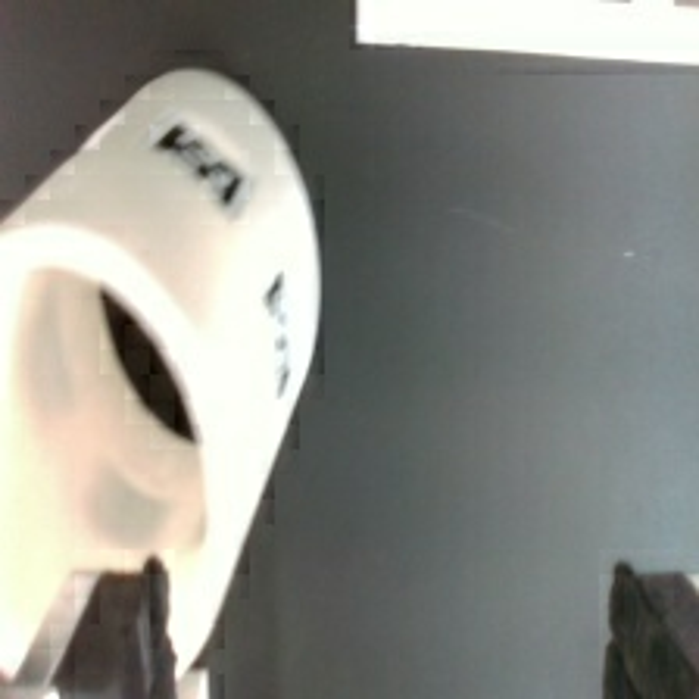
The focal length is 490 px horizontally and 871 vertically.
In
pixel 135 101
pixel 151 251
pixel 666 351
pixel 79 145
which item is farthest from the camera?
pixel 666 351

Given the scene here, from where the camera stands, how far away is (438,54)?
0.183 metres

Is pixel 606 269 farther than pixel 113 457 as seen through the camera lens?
Yes

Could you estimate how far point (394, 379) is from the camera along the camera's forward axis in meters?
0.204

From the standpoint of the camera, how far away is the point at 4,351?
134 mm

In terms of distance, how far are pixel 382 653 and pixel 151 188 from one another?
0.520 ft

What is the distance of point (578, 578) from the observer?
0.726ft

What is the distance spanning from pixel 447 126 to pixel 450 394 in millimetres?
61

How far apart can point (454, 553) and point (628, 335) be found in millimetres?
89

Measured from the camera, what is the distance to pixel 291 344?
16.0cm

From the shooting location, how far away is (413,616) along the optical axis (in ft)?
0.729

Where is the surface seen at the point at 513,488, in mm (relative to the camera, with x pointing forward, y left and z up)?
(213, -69, -35)

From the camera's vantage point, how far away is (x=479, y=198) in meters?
0.192

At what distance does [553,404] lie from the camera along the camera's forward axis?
8.16 inches

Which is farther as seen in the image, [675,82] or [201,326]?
[675,82]

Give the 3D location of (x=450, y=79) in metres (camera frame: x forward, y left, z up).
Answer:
(0.185, -0.036, 0.056)

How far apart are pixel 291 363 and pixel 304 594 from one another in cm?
8.2

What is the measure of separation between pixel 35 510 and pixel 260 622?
0.102m

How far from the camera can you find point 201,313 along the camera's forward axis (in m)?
0.109

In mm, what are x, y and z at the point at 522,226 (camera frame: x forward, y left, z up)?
(195, -66, 26)

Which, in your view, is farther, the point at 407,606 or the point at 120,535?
the point at 407,606

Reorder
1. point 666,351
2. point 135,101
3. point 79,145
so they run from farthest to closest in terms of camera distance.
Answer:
point 666,351, point 79,145, point 135,101

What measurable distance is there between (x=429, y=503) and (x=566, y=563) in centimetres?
6.4
